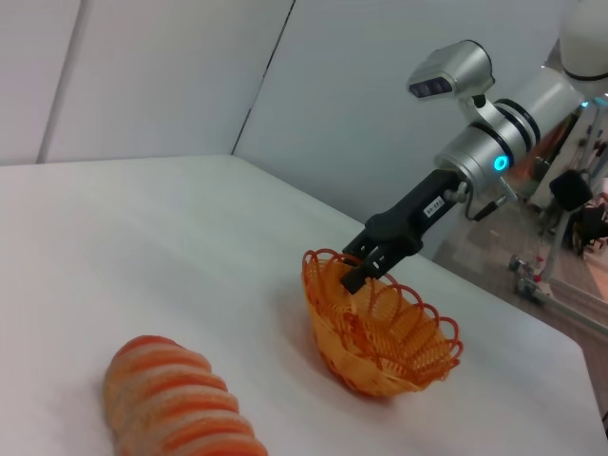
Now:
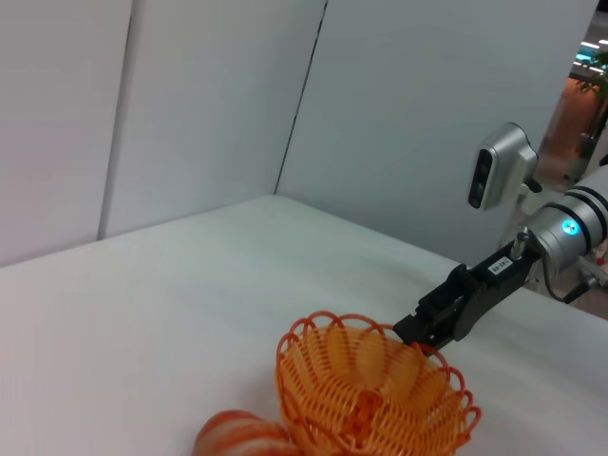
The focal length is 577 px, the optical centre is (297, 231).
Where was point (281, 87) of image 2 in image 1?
[252, 43]
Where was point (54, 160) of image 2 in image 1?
[0, 65]
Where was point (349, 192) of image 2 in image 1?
[306, 163]
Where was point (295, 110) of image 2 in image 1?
[264, 71]
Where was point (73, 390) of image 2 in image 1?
out of view
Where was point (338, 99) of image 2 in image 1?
[308, 66]
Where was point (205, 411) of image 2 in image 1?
[127, 339]
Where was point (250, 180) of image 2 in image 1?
[207, 135]
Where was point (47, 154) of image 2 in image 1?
out of view
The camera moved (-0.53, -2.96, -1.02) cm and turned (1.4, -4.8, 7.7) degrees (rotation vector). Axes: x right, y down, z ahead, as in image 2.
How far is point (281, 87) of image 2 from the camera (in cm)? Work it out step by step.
Same point in image 1: (252, 43)
Lens distortion: small
With the camera's turn undone = (252, 43) rotated by (-1.4, 4.8, -7.7) degrees = (277, 64)
Shift in y = 64 − 87 = -23 px
Pixels from centre = 64 − 231 = -167 px
Depth = (focal length × move down − pixels from centre × move ahead) / shift = (577 × (-2.96) − (-167) × (-1.02)) / (-23) = (-1707.92 − 170.34) / (-23) = -1878.26 / (-23) = 81.7 cm
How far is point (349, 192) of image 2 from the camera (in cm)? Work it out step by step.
Same point in image 1: (306, 163)
Lens distortion: small
With the camera's turn undone = (306, 163) rotated by (-1.4, 4.8, -7.7) degrees = (346, 173)
Shift in y = 173 − 192 = -19 px
Pixels from centre = 173 − 231 = -58 px
Depth = (focal length × move down − pixels from centre × move ahead) / shift = (577 × (-2.96) − (-58) × (-1.02)) / (-19) = (-1707.92 − 59.16) / (-19) = -1767.08 / (-19) = 93.0 cm
